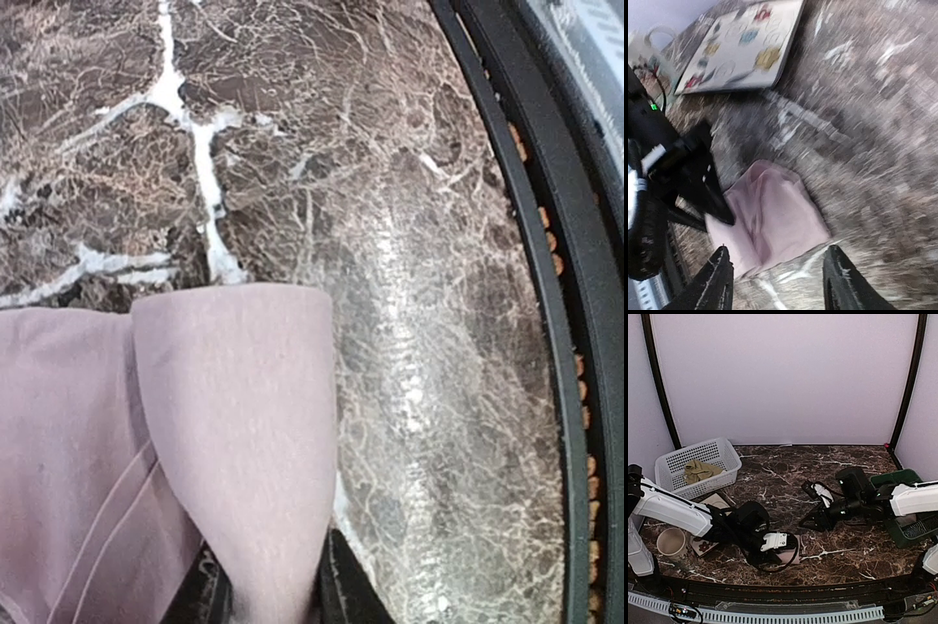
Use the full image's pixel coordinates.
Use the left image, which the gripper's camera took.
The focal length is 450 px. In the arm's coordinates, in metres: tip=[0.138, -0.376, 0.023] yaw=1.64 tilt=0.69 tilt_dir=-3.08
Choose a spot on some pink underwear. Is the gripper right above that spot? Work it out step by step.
Pink underwear: at (230, 416)
Spot straight below the gripper: (275, 549)
Gap right in the image ≈ -0.008 m
Gap up in the image ≈ 0.031 m
Image right, in the arm's axes = (cos(yaw), sin(yaw)) = (cos(1.64), sin(1.64)) = (-0.069, 0.998)
Image up, in the arm's axes = (-sin(yaw), cos(yaw)) = (-0.998, -0.069)
Move = gap right × image right + gap up × image up = -0.008 × (-0.069, 0.998) + 0.031 × (-0.998, -0.069) = (-0.030, -0.010) m
New position = tip + move = (0.138, -0.376) + (-0.030, -0.010) = (0.108, -0.386) m
Distance to move = √((-0.030)² + (-0.010)²) = 0.032 m
Lined up (within 0.02 m)? 0.032 ≥ 0.02, so no
